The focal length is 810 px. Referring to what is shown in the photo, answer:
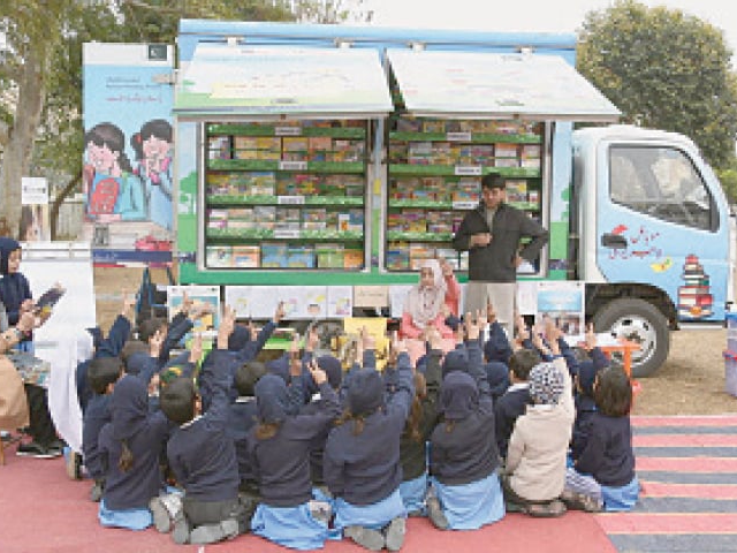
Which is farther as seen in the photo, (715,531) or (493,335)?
(493,335)

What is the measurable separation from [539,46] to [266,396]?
4592mm

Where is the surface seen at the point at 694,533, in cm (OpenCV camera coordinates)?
(187, 148, 461)

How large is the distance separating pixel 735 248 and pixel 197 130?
555 centimetres

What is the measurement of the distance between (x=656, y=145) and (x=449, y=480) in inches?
196

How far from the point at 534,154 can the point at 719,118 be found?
2095 cm

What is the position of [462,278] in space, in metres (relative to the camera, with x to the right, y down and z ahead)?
(0.88, 0.02, 7.52)

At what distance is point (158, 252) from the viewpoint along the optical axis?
7278 mm

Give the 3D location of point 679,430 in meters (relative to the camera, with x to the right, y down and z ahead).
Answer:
(2.62, 1.29, 6.75)

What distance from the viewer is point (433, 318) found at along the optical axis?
22.9 feet

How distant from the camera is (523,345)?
6249mm

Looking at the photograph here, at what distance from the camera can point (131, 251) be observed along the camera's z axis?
23.9 ft

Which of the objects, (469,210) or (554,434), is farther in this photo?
(469,210)

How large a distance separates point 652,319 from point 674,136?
1.90 metres

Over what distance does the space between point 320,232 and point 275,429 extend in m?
3.18

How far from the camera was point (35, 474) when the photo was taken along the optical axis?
219 inches

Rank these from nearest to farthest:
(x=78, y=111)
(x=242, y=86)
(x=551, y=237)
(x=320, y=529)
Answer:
(x=320, y=529) < (x=242, y=86) < (x=551, y=237) < (x=78, y=111)

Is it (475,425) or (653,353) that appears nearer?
(475,425)

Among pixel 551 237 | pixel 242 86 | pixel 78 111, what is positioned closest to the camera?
pixel 242 86

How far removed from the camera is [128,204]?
23.7 ft

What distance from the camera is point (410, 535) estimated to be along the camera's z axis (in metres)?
4.58

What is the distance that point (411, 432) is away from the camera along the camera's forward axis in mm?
4675

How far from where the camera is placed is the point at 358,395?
4.20 meters
